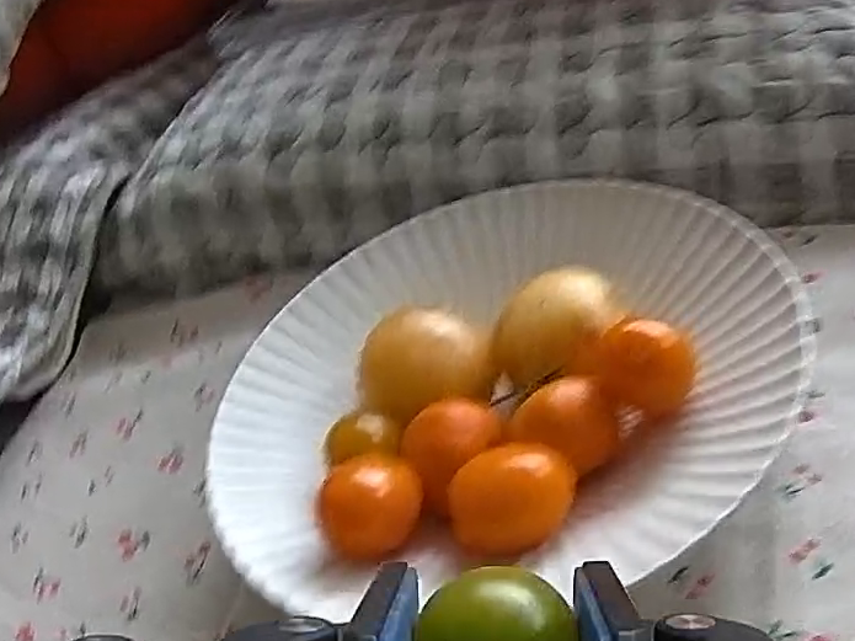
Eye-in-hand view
Using a heat-style depth colormap where near is light and far is dark, would the pale yellow fruit at (572,305) or the green fruit at (497,633) be the darker patch? Answer the green fruit at (497,633) or the pale yellow fruit at (572,305).
the pale yellow fruit
With y growing downward, would a filter keeping objects whose y is smaller than the y of the pale yellow fruit at (572,305) keep the green fruit at (497,633)?
no
If a second camera were placed far out along the first camera's view direction, facing back at it, which object would it see as closer, the green fruit at (497,633) or the pale yellow fruit at (572,305)?
the pale yellow fruit
Scanning this photo from top to bottom, which of the pale yellow fruit at (572,305) or the green fruit at (497,633) do you reach last?
the green fruit
